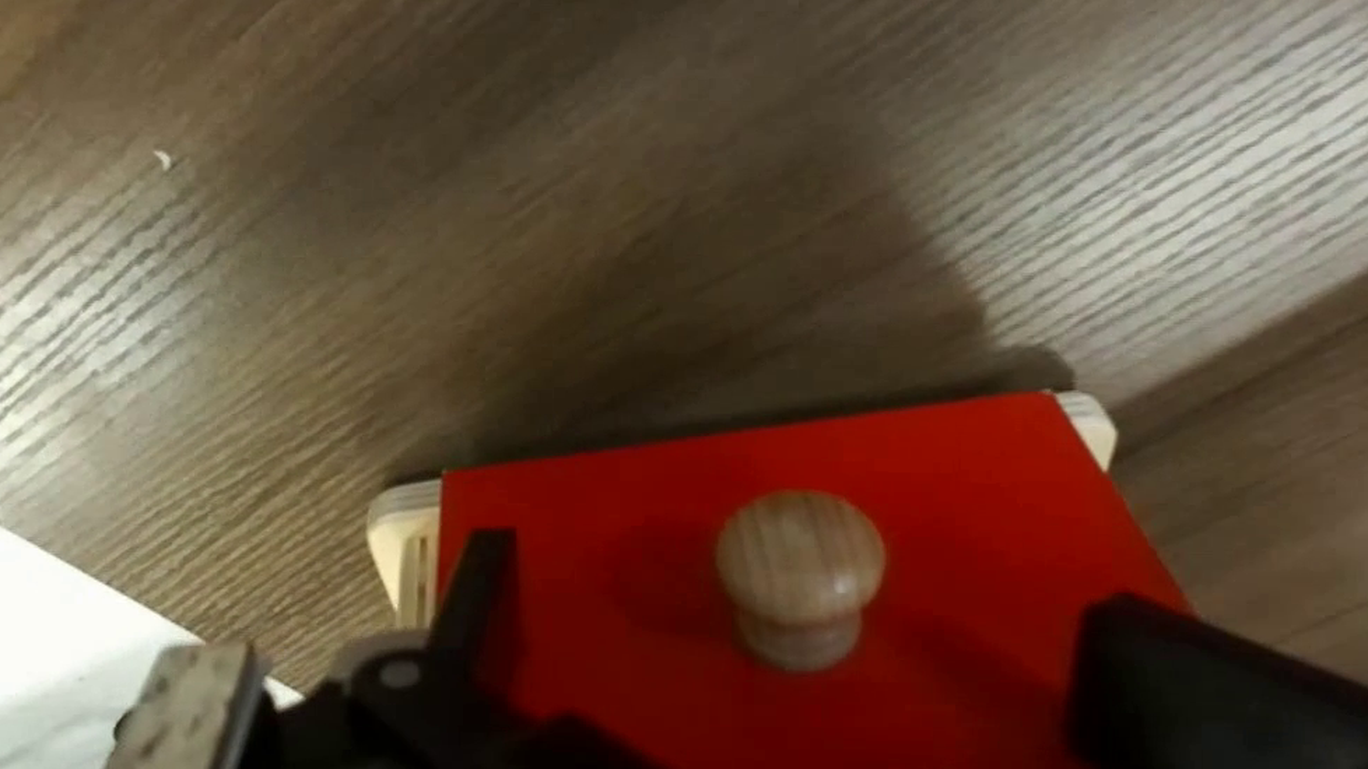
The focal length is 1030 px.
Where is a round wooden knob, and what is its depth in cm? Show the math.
Pixel: (803, 554)
Opposite edges: (800, 492), (800, 670)
Span in the image = 670 - 492 = 178 px
Actual span ≈ 2.7 cm
Distance = focal length × actual span / span in the image = 1030 × 2.7 / 178 = 15.6 cm
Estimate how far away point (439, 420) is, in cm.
21.0
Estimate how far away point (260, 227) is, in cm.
18.0
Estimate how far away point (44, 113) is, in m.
0.166
